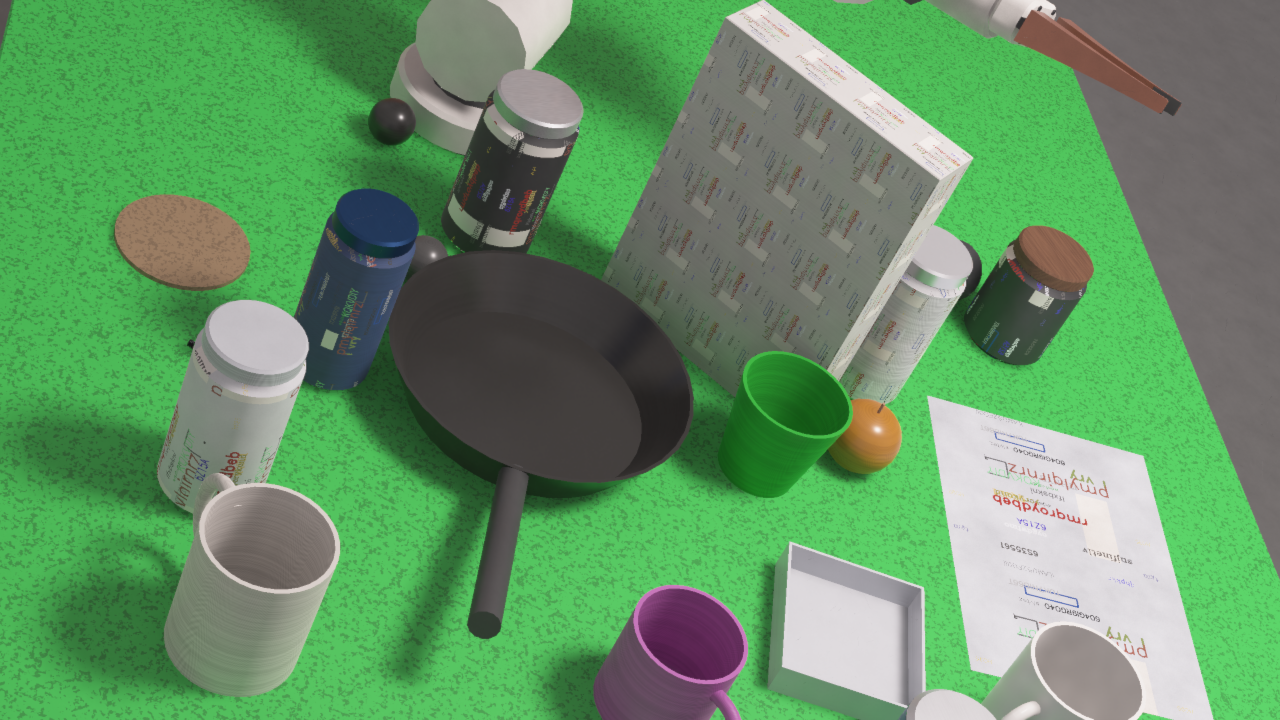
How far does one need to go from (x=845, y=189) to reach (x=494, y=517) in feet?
1.19

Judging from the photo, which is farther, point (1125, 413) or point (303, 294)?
point (1125, 413)

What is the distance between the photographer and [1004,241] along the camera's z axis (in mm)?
1939

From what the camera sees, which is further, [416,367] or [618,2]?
[618,2]

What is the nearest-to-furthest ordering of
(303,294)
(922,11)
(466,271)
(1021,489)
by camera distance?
(303,294)
(466,271)
(1021,489)
(922,11)

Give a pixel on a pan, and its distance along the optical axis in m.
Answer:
[534,388], 1.543 m

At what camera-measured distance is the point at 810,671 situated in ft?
4.72

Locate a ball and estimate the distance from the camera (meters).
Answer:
(391, 121), 1.670 meters

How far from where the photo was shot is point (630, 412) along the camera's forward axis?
156.3 cm

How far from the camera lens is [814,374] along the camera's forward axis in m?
1.56

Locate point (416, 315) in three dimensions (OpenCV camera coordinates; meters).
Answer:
(-0.169, -0.034, 1.527)

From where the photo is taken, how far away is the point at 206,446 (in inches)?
50.89

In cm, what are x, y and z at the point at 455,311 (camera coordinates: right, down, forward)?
(-14.3, -3.8, 156.8)

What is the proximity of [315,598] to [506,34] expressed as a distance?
60.2cm

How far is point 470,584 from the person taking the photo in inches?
54.49

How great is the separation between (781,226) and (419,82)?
1.220ft

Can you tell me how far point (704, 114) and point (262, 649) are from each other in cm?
55.5

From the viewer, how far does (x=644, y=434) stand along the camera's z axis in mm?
1546

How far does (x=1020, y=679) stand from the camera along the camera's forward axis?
1391 mm
